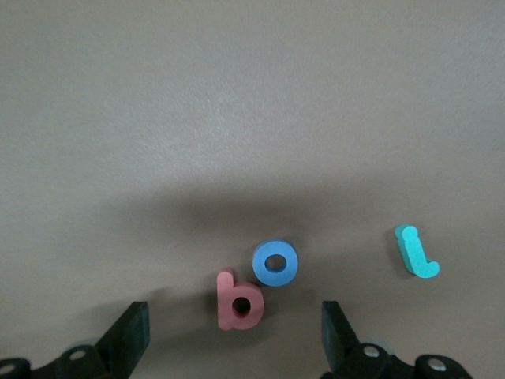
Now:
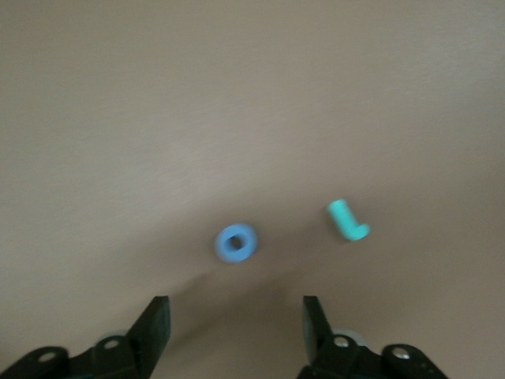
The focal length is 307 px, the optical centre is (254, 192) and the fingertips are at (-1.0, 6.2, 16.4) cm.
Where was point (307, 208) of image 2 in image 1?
[367, 228]
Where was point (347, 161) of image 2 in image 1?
[428, 178]
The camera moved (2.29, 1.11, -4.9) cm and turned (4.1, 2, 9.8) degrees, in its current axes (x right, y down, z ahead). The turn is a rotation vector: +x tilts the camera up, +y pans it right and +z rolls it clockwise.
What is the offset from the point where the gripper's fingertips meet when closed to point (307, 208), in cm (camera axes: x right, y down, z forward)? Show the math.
Same point in image 1: (367, 228)
Lens distortion: small
Corrected for the turn = (367, 228) rotated by (-4.1, -2, -9.8) degrees = (362, 231)
Shift in x = 362 - 307 = 55 px
Pixels from centre = 362 - 254 = 108 px
Depth = (focal length · move right - pixels from centre · move ahead) / shift = (307 · 2.29 - 108 · (-4.9)) / 55 = (703.03 - (-529.2)) / 55 = 1232.23 / 55 = 22.4 cm
Right of the camera = (x - centre x) · depth / focal length = (307 - 254) · 22.4 / 307 = 3.9 cm
Down from the camera = (y - centre y) · depth / focal length = (208 - 192) · 22.4 / 307 = 1.2 cm
Offset = (right, down, depth) - fingertips = (3.9, 1.2, 22.4) - (-1.0, 6.2, 16.4) = (4.9, -5.0, 6.0) cm
Is that point where the fingertips would close? no
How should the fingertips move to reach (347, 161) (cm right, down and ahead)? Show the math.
Same point in image 1: (428, 178)
Lens distortion: small
Corrected for the turn = (428, 178) rotated by (-4.1, -2, -9.8) degrees = (411, 172)
Shift in x = 411 - 347 = 64 px
Pixels from centre = 411 - 254 = 157 px
Depth = (focal length · move right - pixels from centre · move ahead) / shift = (307 · 2.29 - 157 · (-4.9)) / 64 = (703.03 - (-769.3)) / 64 = 1472.33 / 64 = 23.0 cm
Right of the camera = (x - centre x) · depth / focal length = (347 - 254) · 23.0 / 307 = 7.0 cm
Down from the camera = (y - centre y) · depth / focal length = (161 - 192) · 23.0 / 307 = -2.3 cm
Offset = (right, down, depth) - fingertips = (7.0, -2.3, 23.0) - (-1.0, 6.2, 16.4) = (8.0, -8.5, 6.6) cm
Is that point where the fingertips would close? no
